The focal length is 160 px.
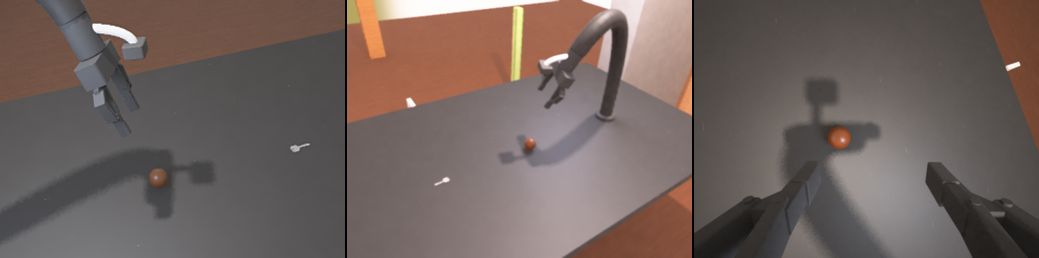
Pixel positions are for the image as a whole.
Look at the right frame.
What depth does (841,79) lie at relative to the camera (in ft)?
1.119

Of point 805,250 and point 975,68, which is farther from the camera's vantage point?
point 975,68

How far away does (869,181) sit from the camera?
33.1cm

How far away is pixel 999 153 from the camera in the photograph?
42.0cm

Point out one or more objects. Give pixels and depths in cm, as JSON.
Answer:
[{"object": "ball", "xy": [839, 137], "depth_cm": 28.4}]

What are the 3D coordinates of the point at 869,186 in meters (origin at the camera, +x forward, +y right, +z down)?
(0.329, 0.005, 0.120)

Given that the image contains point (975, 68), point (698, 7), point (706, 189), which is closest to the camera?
point (706, 189)

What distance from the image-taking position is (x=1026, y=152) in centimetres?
44.2

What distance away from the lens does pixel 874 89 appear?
35.6cm

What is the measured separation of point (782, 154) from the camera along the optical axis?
29.8cm

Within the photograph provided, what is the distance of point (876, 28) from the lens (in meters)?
0.375

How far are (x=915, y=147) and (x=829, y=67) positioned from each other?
25.8 centimetres

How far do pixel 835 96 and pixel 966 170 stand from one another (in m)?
0.358

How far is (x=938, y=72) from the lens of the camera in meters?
0.402

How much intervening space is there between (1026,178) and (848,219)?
1.591 feet

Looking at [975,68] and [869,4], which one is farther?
[975,68]

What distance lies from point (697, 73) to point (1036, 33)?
2581mm

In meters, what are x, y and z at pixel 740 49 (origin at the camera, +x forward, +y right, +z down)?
(0.301, -0.238, -0.150)
